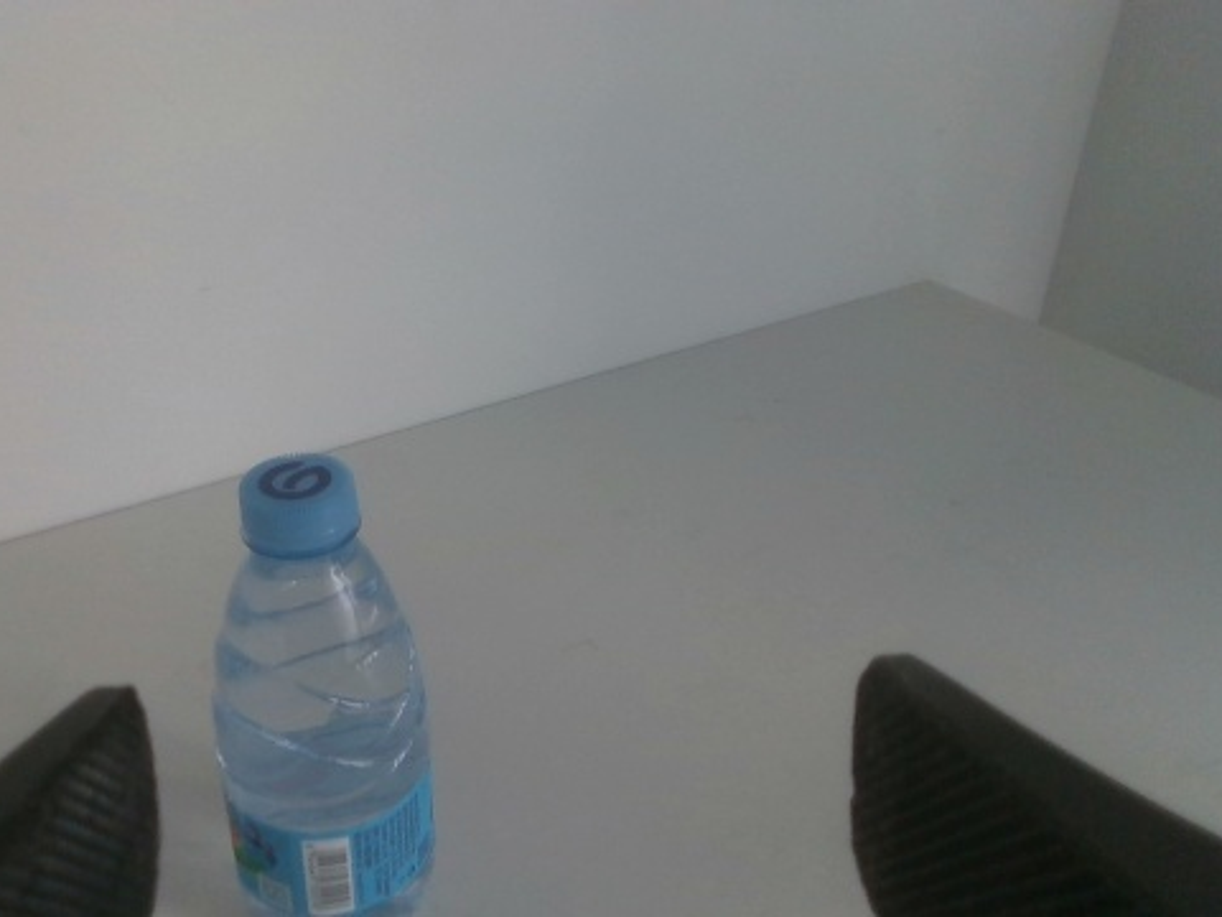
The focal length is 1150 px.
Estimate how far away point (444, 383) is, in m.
0.68
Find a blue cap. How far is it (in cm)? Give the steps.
Position in the image: (299, 492)
Opposite edges: (243, 511), (357, 500)
Apparent size = sqrt((357 - 243)**2 + (511 - 500)**2) = 115 px
Physical size ~ 3.1 cm
Distance = focal length * physical size / apparent size = 1150 * 3.1 / 115 = 31.0 cm
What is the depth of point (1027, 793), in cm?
8.8
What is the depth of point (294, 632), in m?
0.32
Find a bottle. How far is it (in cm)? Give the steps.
Position in the image: (319, 689)
Opposite edges: (215, 692), (421, 679)
Apparent size = sqrt((421 - 215)**2 + (692 - 679)**2) = 206 px
Physical size ~ 6.2 cm
Distance = focal length * physical size / apparent size = 1150 * 6.2 / 206 = 34.6 cm
